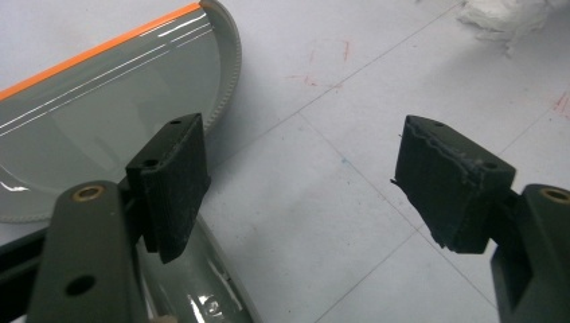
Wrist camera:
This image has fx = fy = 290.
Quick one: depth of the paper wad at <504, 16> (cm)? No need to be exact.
20 cm or so.
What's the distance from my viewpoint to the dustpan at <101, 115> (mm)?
Approximately 187 mm.
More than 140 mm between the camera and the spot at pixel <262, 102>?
yes
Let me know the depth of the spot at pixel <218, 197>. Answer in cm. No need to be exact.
16 cm or so.
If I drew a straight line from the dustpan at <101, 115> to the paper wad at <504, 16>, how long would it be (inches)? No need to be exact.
It comes to 11 in.
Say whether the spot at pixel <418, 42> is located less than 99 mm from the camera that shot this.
no
